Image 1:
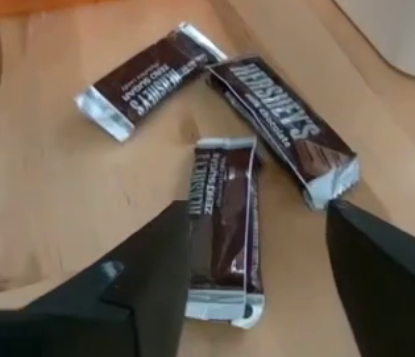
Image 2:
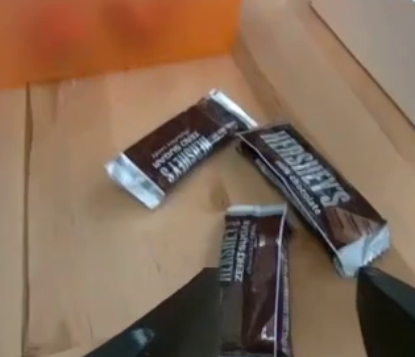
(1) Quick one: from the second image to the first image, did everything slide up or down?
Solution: Up.
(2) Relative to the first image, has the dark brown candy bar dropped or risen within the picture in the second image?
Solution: Dropped.
